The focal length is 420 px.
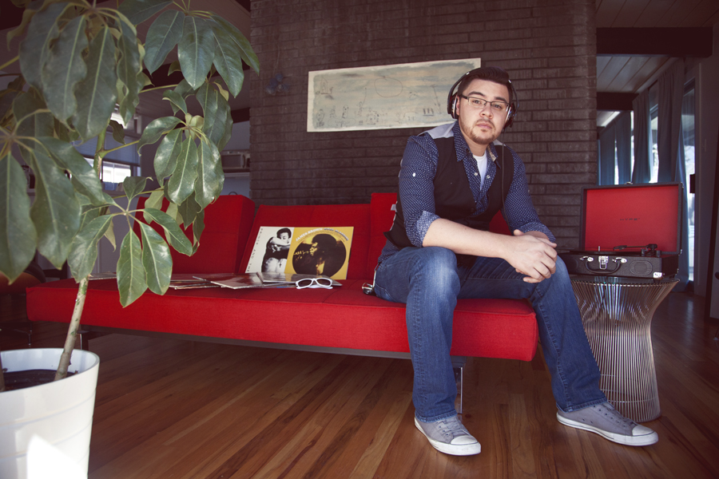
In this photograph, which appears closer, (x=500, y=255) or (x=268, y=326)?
(x=500, y=255)

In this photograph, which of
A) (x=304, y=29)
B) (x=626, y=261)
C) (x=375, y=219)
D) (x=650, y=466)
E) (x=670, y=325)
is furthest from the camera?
(x=304, y=29)

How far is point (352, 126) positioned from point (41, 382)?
2.98 meters

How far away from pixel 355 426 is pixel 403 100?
270 centimetres

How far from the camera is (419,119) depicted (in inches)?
133

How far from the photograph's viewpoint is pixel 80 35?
645 mm

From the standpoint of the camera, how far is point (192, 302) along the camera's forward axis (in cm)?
167

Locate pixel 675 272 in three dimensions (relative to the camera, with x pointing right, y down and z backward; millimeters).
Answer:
(1106, 116, -1459)

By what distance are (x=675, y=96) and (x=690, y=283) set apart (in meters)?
2.16

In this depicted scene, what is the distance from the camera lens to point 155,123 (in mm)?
911

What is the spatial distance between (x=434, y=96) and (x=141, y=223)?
2.97m

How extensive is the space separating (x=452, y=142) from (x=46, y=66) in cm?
125

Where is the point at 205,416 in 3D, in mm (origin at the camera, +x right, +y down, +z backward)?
(-542, 624, -1470)

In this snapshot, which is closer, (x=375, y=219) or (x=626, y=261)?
(x=626, y=261)

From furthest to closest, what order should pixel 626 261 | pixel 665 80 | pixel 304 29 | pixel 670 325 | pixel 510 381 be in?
pixel 665 80 → pixel 304 29 → pixel 670 325 → pixel 510 381 → pixel 626 261

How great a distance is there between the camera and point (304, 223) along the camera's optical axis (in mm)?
2457

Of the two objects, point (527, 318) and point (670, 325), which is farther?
point (670, 325)

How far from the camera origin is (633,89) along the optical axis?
6.29 metres

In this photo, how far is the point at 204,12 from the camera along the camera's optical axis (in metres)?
0.90

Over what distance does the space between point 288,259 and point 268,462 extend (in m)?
1.27

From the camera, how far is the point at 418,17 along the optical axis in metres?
3.42

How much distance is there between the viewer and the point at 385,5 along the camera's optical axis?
3469 millimetres

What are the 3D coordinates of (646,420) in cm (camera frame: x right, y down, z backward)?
(99, 62, -143)
